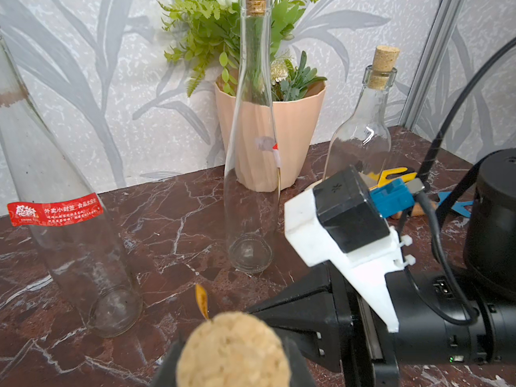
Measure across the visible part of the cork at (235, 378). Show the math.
Real size ≈ 2.8 cm
Endpoints: (176, 378), (289, 378)
Apparent size = 289 − 176 = 113 px
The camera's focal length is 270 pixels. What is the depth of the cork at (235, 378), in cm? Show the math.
Depth = focal length × real size ÷ apparent size = 270 × 2.8 ÷ 113 = 6.7 cm
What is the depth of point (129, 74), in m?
0.491
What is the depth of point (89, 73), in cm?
46.8
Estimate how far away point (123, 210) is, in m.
0.517
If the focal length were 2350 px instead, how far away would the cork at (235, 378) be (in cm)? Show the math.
Depth = focal length × real size ÷ apparent size = 2350 × 2.8 ÷ 113 = 58.2 cm
